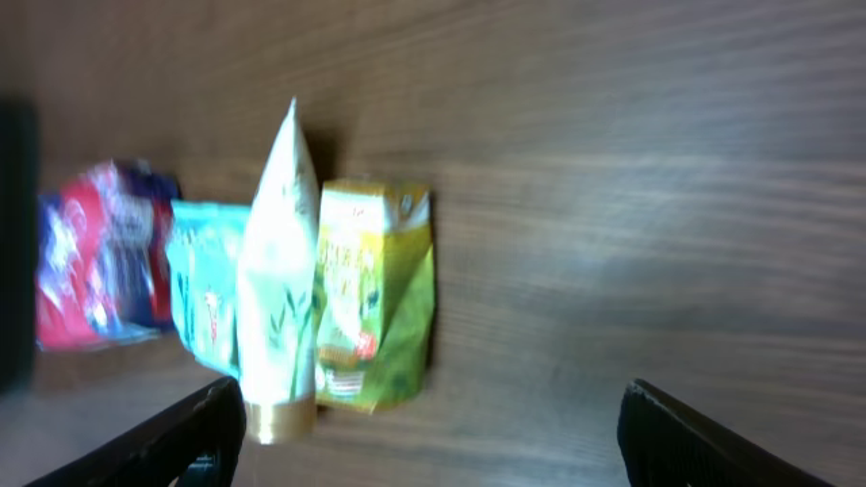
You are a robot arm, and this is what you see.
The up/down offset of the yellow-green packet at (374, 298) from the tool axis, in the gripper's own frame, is 2.4 inches down.
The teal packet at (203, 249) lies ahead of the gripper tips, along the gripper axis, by 8.5 inches.
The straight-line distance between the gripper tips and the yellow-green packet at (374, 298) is 6.1 inches.
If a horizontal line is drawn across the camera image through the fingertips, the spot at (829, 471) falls below it.
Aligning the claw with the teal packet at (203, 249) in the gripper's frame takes 6.6 inches left and 2.7 inches down.
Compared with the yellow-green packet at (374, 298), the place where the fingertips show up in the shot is lower.
